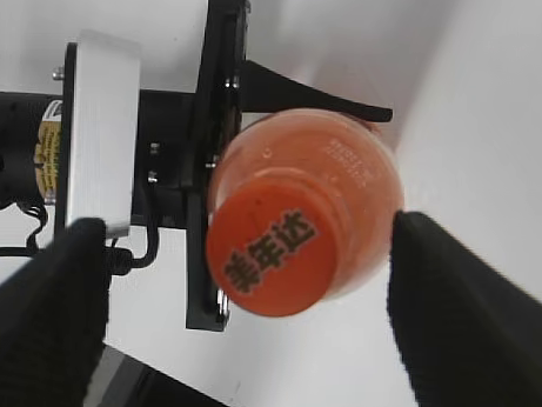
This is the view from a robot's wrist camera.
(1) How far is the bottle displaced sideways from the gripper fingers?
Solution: 12 mm right, approximately.
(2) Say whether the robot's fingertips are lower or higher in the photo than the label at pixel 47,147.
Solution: In the photo, the robot's fingertips appear lower than the label at pixel 47,147.
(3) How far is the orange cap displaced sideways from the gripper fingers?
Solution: 5 mm right, approximately.
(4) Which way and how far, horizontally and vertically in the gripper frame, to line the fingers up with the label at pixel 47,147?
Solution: It's 90 mm left and 41 mm down.
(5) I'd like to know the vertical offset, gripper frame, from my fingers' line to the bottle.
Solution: A correction of 11 mm up.
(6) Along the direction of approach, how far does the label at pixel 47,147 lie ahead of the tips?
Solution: Estimated 141 mm.
